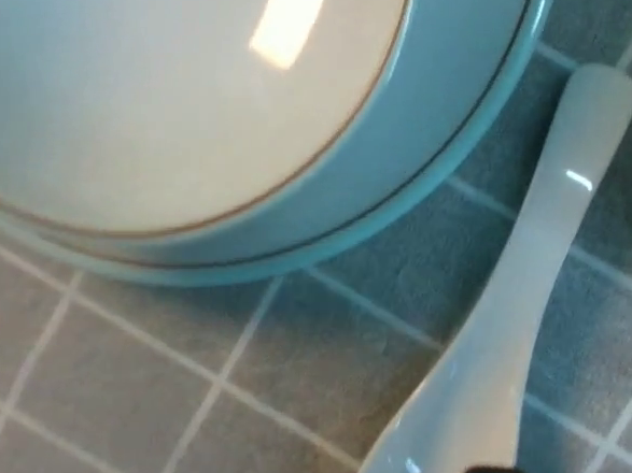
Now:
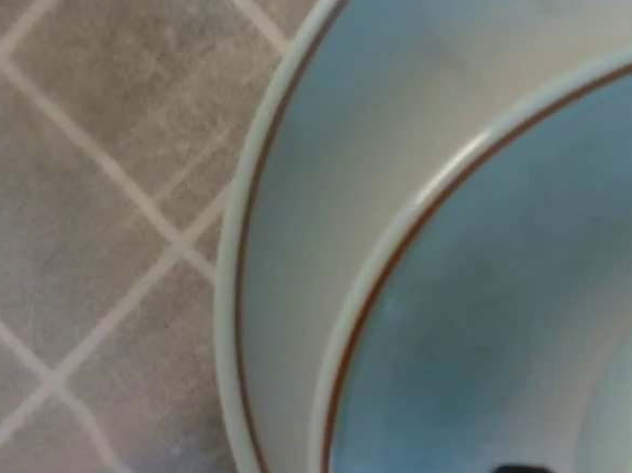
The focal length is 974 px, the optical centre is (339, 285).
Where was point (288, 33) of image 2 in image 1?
out of view
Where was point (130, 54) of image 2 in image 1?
out of view
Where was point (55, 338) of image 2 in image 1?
out of view
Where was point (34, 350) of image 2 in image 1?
out of view
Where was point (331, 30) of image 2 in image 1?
out of view
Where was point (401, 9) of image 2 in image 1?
out of view
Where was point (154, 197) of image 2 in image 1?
out of view
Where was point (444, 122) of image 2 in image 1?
out of view
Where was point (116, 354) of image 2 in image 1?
out of view
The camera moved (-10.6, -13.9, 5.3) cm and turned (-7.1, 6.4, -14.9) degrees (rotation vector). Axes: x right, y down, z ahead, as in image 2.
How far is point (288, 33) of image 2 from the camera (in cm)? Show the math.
Match in image 1: out of view, so can't triangulate
Depth by eye ≈ 17.3 cm
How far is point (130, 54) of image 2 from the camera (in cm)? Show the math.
Match in image 1: out of view, so can't triangulate
Depth by eye ≈ 17.7 cm
